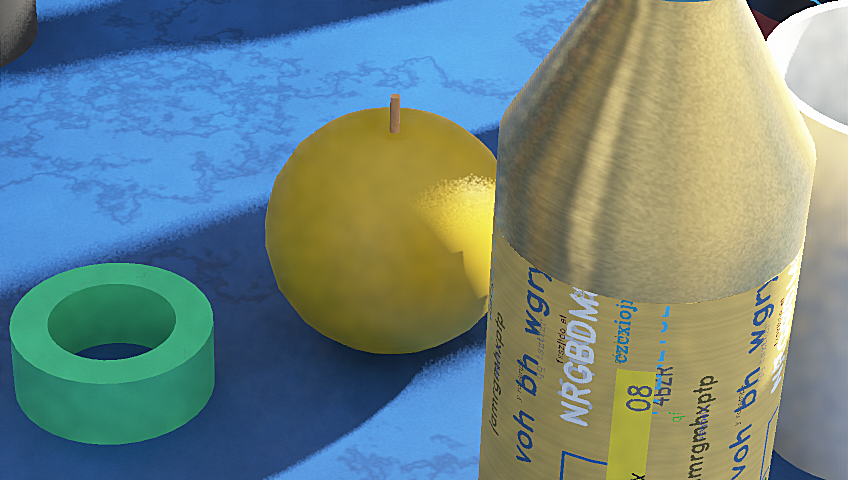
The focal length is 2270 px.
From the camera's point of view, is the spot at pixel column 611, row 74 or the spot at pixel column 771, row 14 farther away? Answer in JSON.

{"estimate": "spot at pixel column 771, row 14"}

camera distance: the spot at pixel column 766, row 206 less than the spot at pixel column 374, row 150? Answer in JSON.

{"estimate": true}

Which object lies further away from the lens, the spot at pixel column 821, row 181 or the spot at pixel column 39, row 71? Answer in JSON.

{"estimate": "spot at pixel column 39, row 71"}

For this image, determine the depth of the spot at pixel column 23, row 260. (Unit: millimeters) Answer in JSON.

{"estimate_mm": 622}

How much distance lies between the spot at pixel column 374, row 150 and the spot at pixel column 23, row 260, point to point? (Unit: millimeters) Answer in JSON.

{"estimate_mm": 117}

